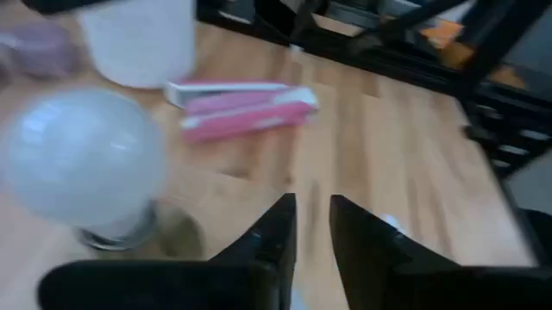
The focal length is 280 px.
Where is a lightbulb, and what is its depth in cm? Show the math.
Position in the image: (84, 149)
Opposite edges: (62, 221), (108, 90)
Size in the image = sqrt((108 - 62)^2 + (221 - 90)^2) = 139 px
True size: about 5.8 cm
Depth = focal length * true size / size in the image = 280 * 5.8 / 139 = 11.7 cm
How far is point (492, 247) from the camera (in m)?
0.302
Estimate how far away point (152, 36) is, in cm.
29.1
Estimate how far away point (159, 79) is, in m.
0.331
